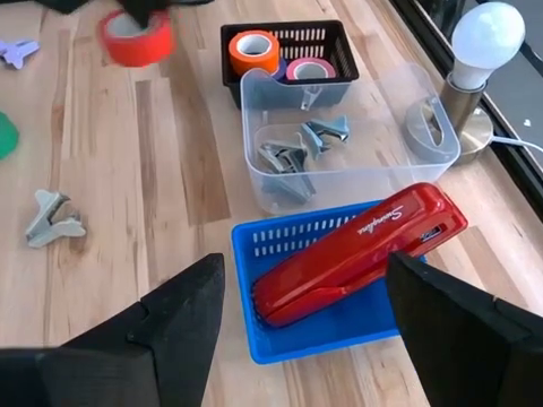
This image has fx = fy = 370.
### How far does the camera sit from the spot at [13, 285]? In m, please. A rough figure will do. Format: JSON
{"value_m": 0.35}

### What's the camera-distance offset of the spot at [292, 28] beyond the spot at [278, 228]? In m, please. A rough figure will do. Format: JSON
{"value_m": 0.15}

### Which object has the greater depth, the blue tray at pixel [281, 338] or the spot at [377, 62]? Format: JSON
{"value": "spot at [377, 62]"}

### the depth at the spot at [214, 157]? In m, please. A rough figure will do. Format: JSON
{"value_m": 0.42}

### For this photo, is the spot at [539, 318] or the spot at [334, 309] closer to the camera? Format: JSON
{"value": "spot at [539, 318]"}

